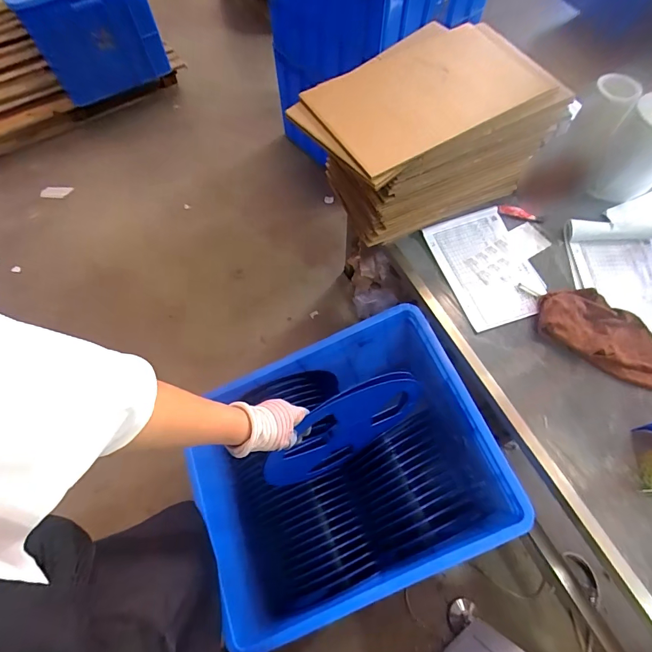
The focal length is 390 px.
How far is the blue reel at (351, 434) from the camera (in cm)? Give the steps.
Opposite edges: (264, 479), (414, 377)
Actual span ≈ 33.2 cm
Apparent span = sqrt((414 - 264)^2 + (479 - 377)^2) = 181 px
Depth = focal length * actual span / apparent span = 390 * 33.2 / 181 = 71.5 cm
